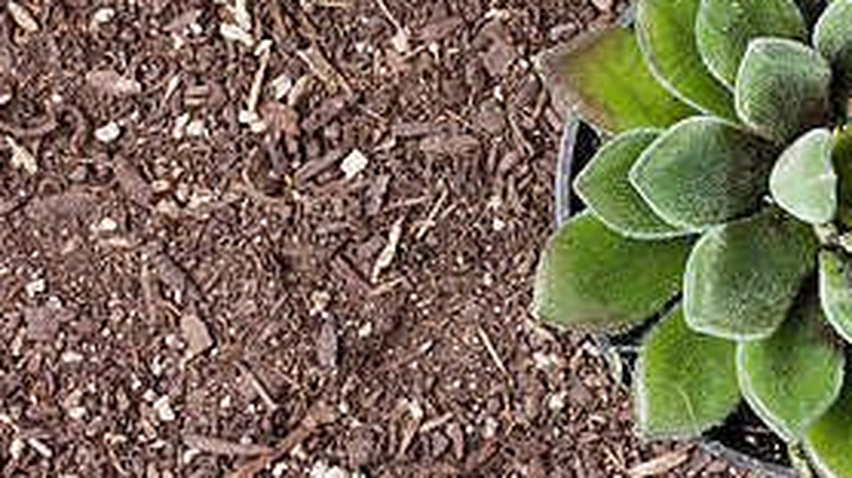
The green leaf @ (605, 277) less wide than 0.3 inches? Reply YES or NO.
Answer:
NO
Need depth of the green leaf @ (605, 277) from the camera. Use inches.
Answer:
13.5 inches
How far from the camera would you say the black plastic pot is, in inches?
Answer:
15.4 inches
